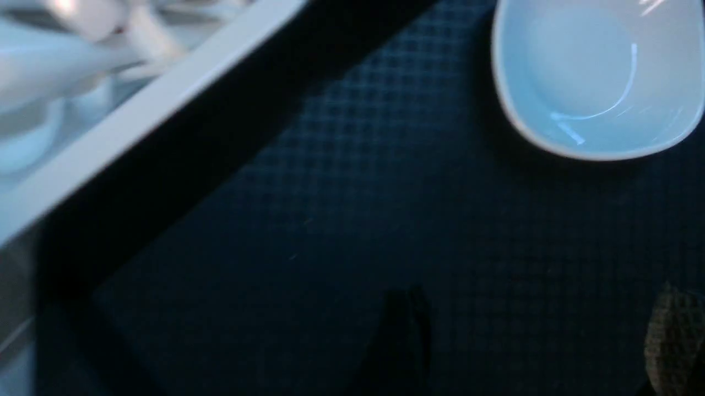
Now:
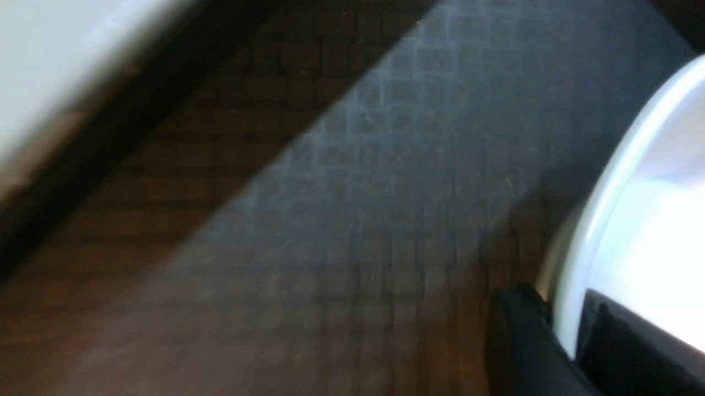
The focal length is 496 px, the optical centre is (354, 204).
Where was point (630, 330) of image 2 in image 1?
on the gripper
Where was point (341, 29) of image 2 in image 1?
out of view
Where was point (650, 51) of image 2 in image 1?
out of view
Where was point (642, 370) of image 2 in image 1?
on the gripper
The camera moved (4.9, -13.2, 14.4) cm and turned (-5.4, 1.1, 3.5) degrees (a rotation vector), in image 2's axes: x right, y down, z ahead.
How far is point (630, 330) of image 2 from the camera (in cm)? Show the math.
Same point in image 1: it moves with the camera, so can't triangulate
Estimated depth ≈ 9.7 cm
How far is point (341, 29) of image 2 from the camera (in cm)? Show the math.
Same point in image 1: out of view, so can't triangulate
Estimated depth ≈ 16.0 cm
